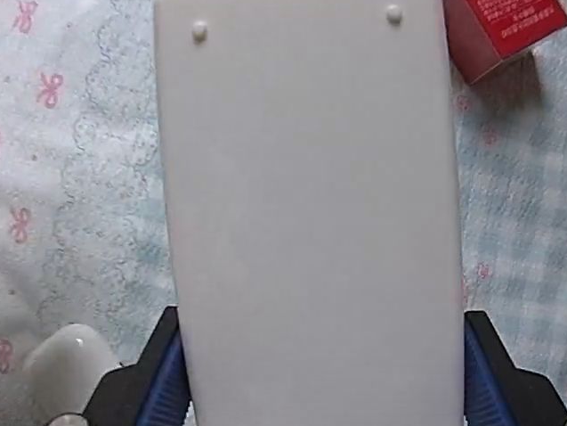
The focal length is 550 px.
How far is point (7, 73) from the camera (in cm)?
23.9
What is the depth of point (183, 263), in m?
0.10
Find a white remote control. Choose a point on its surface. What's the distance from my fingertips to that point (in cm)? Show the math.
Where the fingertips would meet: pixel (326, 336), depth ≈ 12.9 cm
White remote control: pixel (311, 252), depth ≈ 10.0 cm
Ahead = object depth − fingertip depth = 10.0 − 12.9 = -2.9 cm
Right of the fingertips ≈ -0.3 cm
Down from the fingertips ≈ -2.4 cm
Total distance = √(ahead² + right² + down²) = √((-2.9)² + (-0.3)² + (-2.4)²) = 3.8 cm
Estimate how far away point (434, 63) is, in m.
0.10
